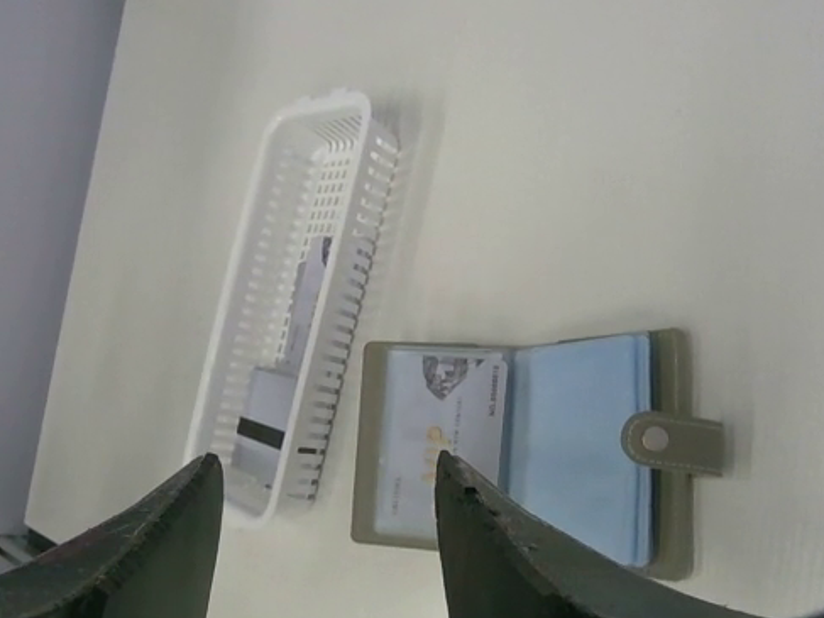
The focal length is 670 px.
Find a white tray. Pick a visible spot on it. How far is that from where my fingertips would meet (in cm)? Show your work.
Where the fingertips would meet: pixel (328, 468), depth ~ 14.9 cm
White tray: pixel (324, 170), depth ~ 46.8 cm
Ahead = object depth - fingertip depth = 46.8 - 14.9 = 31.9 cm
Right of the fingertips ~ -1.1 cm
Down from the fingertips ~ -16.7 cm
Distance = sqrt(ahead**2 + right**2 + down**2) = sqrt(31.9**2 + (-1.1)**2 + (-16.7)**2) = 36.0 cm
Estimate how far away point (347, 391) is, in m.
0.415
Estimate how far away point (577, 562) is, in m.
0.087
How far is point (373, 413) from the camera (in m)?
0.340
